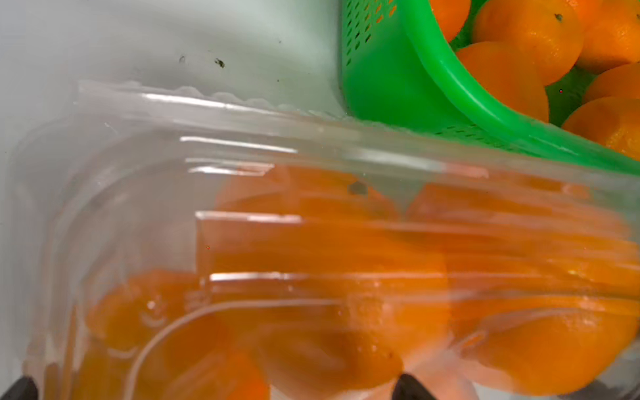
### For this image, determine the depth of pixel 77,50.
7.9 in.

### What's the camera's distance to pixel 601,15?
17.4 in.

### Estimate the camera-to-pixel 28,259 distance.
6.7 in.

